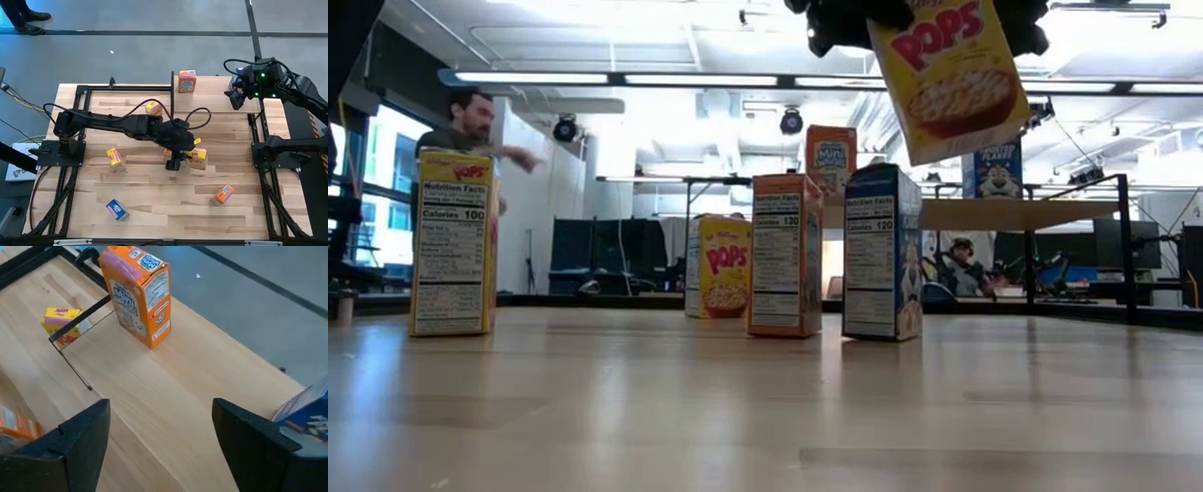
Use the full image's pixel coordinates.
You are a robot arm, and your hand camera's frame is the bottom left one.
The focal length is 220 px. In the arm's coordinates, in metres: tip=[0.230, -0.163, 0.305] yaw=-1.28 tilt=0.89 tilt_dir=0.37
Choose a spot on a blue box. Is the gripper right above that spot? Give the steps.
Blue box: pixel (323, 410)
Where the gripper would land: (166, 459)
Gap right in the picture ≈ 0.117 m
Gap up in the picture ≈ 0.017 m
Picture right, in the arm's axes = (cos(yaw), sin(yaw)) = (cos(-1.28), sin(-1.28)) = (0.287, -0.958)
Picture up, in the arm's axes = (-sin(yaw), cos(yaw)) = (0.958, 0.287)
Move = gap right * picture right + gap up * picture up = 0.117 * (0.287, -0.958) + 0.017 * (0.958, 0.287) = (0.050, -0.107) m
Target = tip + move = (0.230, -0.163) + (0.050, -0.107) = (0.280, -0.270) m
Distance to move = sqrt(0.050^2 + (-0.107)^2) = 0.118 m
Lined up (within 0.02 m)? 0.118 >= 0.02, so no
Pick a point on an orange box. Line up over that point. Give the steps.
Orange box: pixel (138, 294)
Where the gripper would land: (166, 459)
Gap right in the picture ≈ -0.021 m
Gap up in the picture ≈ 0.146 m
Picture right, in the arm's axes = (cos(yaw), sin(yaw)) = (cos(-1.28), sin(-1.28)) = (0.287, -0.958)
Picture up, in the arm's axes = (-sin(yaw), cos(yaw)) = (0.958, 0.287)
Move = gap right * picture right + gap up * picture up = -0.021 * (0.287, -0.958) + 0.146 * (0.958, 0.287) = (0.134, 0.062) m
Target = tip + move = (0.230, -0.163) + (0.134, 0.062) = (0.364, -0.101) m
Distance to move = sqrt(0.134^2 + 0.062^2) = 0.148 m
Lined up before the move (within 0.02 m)? 0.148 >= 0.02, so no
